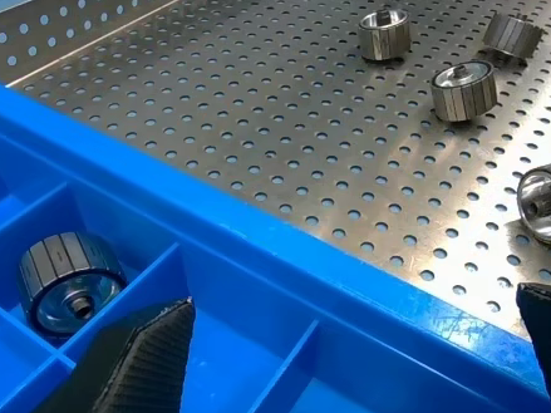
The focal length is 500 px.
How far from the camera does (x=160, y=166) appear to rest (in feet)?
0.545

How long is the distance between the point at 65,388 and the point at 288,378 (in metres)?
0.084

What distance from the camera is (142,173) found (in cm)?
16.3

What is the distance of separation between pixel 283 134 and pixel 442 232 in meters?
0.103

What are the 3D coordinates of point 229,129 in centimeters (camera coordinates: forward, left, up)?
(28.2, 2.6, 4.2)

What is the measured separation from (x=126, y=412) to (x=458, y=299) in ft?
0.551

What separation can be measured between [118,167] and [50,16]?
22.4cm

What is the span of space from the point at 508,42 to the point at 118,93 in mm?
258

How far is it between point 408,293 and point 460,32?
29.5 centimetres

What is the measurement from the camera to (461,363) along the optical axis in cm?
11.5

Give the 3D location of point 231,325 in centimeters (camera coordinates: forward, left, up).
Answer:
(18.3, 1.6, -4.5)

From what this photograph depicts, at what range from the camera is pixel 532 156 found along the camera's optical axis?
10.54 inches

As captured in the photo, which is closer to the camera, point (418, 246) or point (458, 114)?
point (418, 246)

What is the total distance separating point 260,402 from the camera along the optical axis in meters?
0.130

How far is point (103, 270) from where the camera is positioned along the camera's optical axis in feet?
0.552

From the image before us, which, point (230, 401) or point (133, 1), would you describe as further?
point (133, 1)

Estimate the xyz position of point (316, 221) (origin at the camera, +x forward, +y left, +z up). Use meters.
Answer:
(0.236, -0.020, -0.008)

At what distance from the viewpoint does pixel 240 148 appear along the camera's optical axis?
0.888 ft

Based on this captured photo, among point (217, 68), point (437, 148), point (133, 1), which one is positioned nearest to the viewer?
point (437, 148)

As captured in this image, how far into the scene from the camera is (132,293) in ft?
0.501

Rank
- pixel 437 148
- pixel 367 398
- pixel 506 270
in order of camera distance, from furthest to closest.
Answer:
pixel 437 148
pixel 506 270
pixel 367 398

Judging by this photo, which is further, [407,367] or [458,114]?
[458,114]

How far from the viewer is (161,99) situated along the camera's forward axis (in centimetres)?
30.4
